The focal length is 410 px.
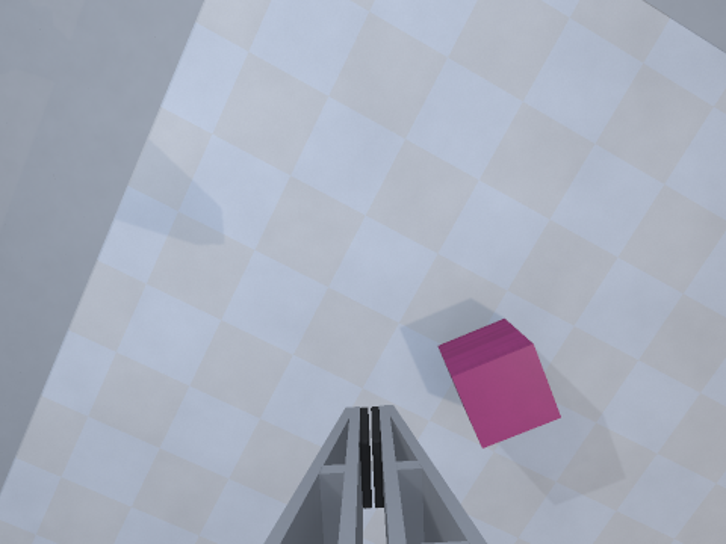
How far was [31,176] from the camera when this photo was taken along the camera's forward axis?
97.9 centimetres

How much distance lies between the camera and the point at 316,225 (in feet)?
0.729

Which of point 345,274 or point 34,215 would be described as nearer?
point 345,274

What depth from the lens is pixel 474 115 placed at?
21.0 cm

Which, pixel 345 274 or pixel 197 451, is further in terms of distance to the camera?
pixel 197 451

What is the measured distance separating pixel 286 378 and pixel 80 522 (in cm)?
16.1

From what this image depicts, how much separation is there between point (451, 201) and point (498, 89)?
0.061 m

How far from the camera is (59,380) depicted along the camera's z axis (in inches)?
9.49

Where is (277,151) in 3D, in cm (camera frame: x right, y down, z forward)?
(-4.4, -6.4, 21.5)

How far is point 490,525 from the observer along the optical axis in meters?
0.255

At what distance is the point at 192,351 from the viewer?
0.237 metres

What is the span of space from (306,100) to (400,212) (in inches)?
2.96

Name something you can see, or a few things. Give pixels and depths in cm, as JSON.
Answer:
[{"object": "cube", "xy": [499, 381], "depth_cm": 19.3}]

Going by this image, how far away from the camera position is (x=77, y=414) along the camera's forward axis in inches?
9.64

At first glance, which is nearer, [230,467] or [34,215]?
[230,467]

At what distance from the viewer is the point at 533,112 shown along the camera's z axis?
20.9cm

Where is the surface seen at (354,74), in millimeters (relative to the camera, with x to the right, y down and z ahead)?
(-4, -101, 208)

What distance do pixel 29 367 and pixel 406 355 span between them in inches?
48.12
